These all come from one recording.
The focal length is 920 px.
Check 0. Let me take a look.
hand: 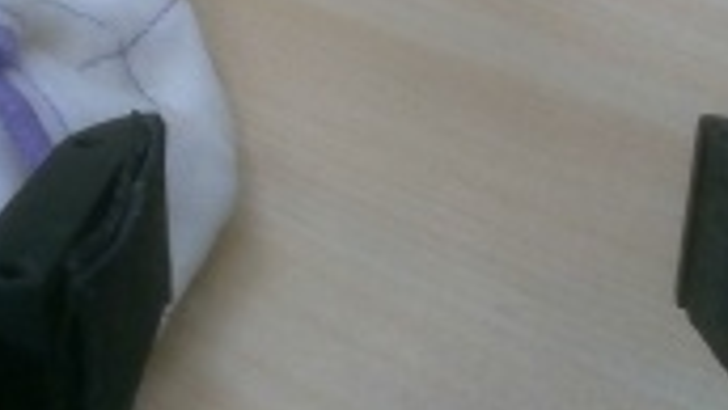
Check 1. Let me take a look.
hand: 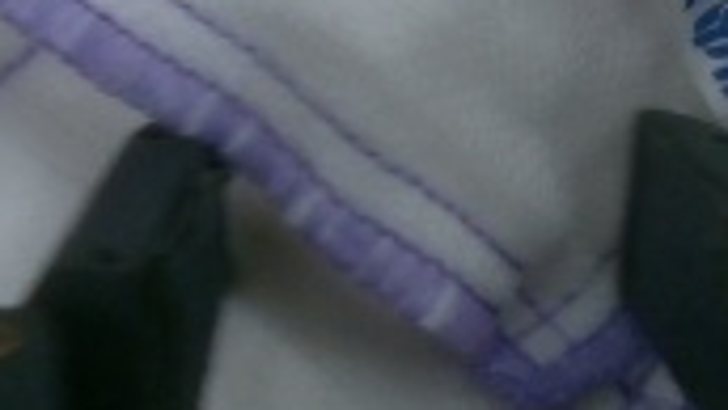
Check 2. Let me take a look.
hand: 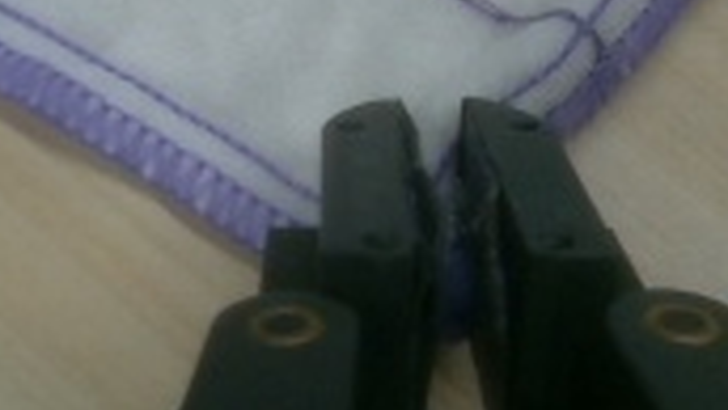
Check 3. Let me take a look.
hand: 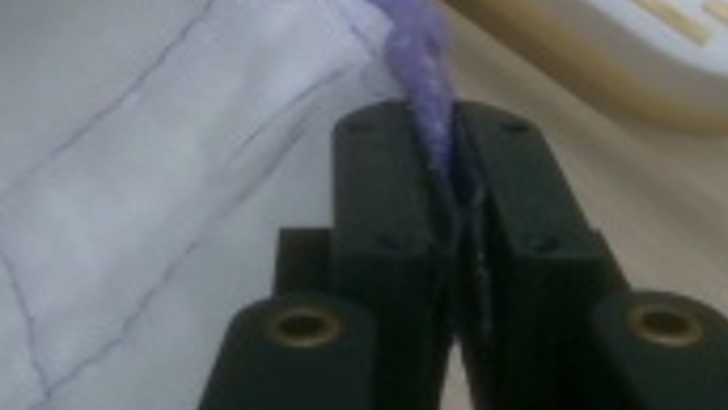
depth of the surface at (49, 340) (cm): 16.2
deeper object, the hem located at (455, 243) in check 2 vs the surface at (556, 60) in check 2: surface at (556, 60) in check 2
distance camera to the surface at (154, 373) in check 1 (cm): 7.2
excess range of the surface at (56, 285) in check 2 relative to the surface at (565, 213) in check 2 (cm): 3.7
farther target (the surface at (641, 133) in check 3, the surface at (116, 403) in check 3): surface at (641, 133) in check 3
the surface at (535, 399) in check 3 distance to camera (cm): 7.7
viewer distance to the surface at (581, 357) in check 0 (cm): 15.5
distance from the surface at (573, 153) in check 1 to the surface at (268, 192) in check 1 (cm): 3.0
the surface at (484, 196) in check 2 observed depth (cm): 8.8
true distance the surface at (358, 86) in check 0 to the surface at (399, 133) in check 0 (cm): 1.5
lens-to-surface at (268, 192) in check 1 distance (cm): 9.0
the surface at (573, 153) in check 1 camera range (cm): 9.2
